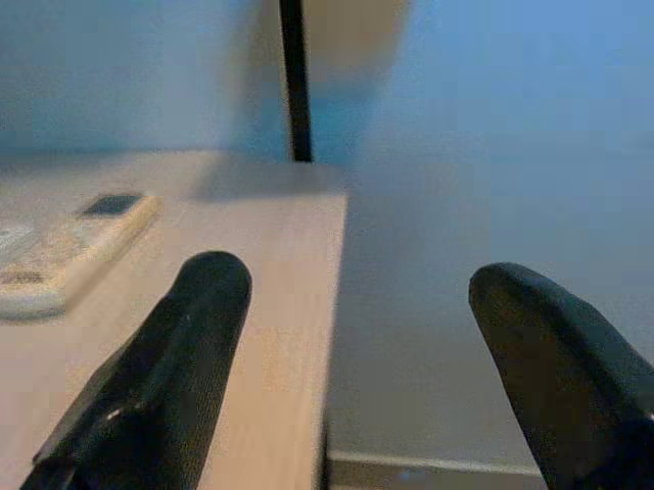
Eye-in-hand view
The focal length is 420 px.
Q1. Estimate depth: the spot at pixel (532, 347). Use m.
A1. 0.077 m

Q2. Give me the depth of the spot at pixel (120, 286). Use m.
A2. 0.246 m

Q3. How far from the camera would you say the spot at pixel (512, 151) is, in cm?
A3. 45.0 cm

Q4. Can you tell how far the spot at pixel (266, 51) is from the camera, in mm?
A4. 417 mm

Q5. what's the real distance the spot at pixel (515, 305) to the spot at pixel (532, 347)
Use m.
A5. 0.009 m

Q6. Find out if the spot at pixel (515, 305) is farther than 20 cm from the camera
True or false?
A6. false

